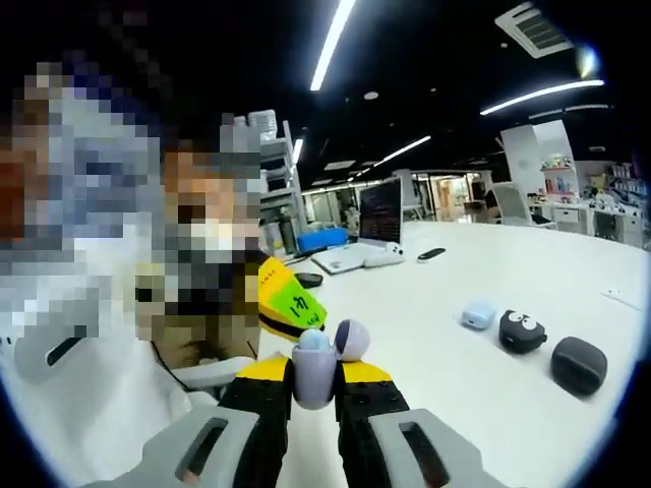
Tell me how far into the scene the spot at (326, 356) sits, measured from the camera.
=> roughly 94mm
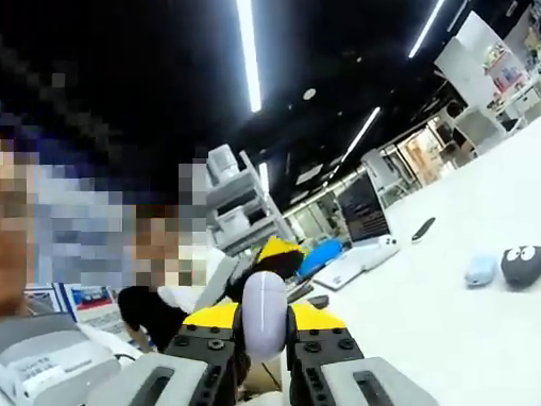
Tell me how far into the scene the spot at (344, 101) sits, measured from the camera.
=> roughly 3579mm
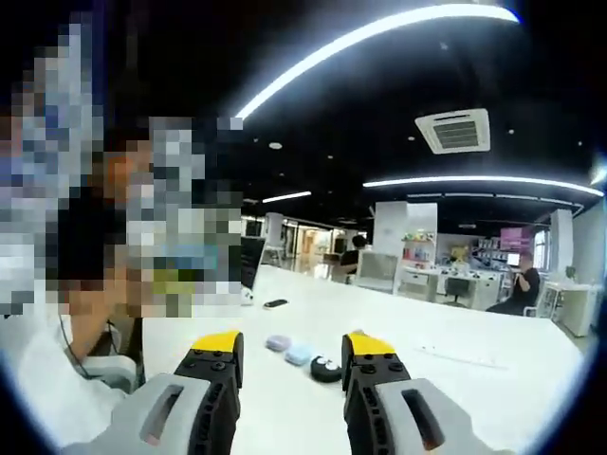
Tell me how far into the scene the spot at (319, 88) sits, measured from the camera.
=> roughly 1724mm
